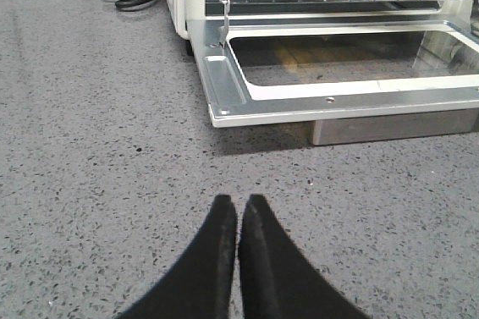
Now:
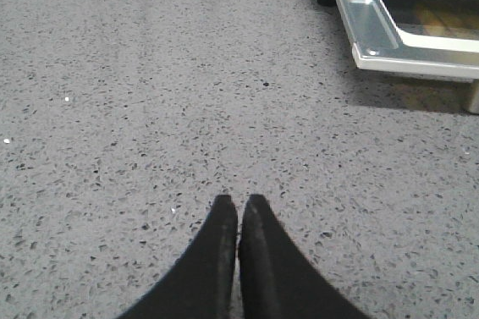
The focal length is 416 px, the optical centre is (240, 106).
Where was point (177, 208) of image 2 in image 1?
[54, 300]
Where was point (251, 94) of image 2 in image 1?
[125, 163]
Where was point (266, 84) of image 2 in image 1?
[139, 149]
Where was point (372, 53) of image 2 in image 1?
[224, 113]
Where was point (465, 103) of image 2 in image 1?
[310, 137]
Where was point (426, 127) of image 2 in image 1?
[279, 166]
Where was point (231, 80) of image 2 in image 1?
[105, 152]
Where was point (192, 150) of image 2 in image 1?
[67, 235]
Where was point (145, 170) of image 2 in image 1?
[20, 267]
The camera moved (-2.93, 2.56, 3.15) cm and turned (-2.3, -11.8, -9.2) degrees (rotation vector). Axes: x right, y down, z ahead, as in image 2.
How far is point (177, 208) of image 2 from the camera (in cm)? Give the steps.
Match in image 1: (54, 300)
Lens distortion: small
Without the rotation = (54, 300) rotated by (2.3, 11.8, 9.2) degrees = (127, 244)
Shift in x = 127 - 177 = -50 px
Pixels from centre = 127 - 240 = -113 px
Depth = (focal length * move right - pixels from centre * move ahead) / shift = (416 * (-2.93) - (-113) * 3.15) / (-50) = (-1218.88 - (-355.95)) / (-50) = -862.93 / (-50) = 17.3 cm
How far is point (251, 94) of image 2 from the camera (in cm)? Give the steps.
Match in image 1: (125, 163)
Lens distortion: small
Without the rotation = (125, 163) rotated by (2.3, 11.8, 9.2) degrees = (207, 133)
Shift in x = 207 - 251 = -44 px
Pixels from centre = 207 - 240 = -33 px
Depth = (focal length * move right - pixels from centre * move ahead) / shift = (416 * (-2.93) - (-33) * 3.15) / (-44) = (-1218.88 - (-103.95)) / (-44) = -1114.93 / (-44) = 25.3 cm
